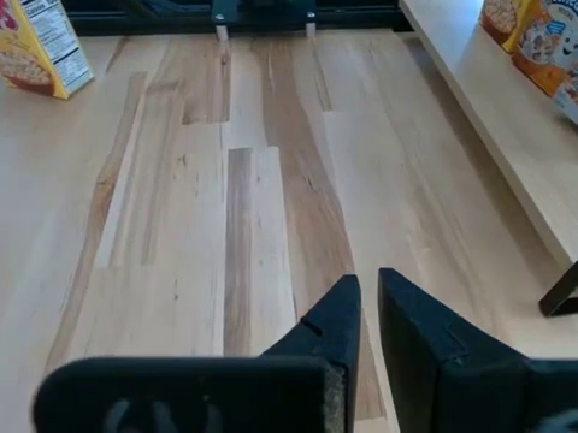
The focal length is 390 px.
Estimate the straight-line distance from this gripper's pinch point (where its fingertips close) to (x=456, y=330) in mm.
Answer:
42

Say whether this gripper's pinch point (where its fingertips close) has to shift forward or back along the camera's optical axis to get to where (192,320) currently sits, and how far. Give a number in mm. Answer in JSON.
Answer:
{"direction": "forward", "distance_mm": 143}

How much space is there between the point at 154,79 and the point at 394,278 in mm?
405

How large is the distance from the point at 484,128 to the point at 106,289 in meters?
0.297

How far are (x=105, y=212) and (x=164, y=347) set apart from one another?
0.125m

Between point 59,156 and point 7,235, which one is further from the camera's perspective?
point 59,156

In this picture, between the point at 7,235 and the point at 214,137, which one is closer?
the point at 7,235

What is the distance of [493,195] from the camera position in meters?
0.305

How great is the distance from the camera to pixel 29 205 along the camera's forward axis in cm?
31.7

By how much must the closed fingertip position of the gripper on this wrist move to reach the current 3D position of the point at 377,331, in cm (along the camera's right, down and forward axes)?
(3.2, 5.3, 13.0)

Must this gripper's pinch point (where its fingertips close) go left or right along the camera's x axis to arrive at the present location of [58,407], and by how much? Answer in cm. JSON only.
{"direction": "left", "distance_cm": 4.4}

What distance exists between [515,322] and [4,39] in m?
0.476

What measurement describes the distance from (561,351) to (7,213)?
15.58 inches

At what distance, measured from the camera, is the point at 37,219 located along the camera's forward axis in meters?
0.308

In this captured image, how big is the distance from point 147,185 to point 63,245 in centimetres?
7.3

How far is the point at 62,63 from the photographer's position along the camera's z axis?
0.387 metres

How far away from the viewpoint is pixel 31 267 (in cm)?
28.1

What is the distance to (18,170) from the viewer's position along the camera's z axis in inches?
13.53

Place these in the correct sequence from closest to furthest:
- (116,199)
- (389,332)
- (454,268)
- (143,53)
(389,332) → (454,268) → (116,199) → (143,53)

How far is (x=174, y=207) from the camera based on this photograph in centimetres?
31.0

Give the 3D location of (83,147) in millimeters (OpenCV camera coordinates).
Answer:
(-177, -60, 359)

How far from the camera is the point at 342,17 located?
485 mm

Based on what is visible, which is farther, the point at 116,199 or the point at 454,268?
the point at 116,199

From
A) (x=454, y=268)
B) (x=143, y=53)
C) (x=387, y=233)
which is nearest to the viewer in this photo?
(x=454, y=268)

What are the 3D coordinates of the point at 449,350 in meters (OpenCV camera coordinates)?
(0.026, 0.021, 0.059)

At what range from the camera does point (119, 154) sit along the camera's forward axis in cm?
35.2

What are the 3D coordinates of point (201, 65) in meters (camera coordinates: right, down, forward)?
(-0.095, -0.167, 0.443)
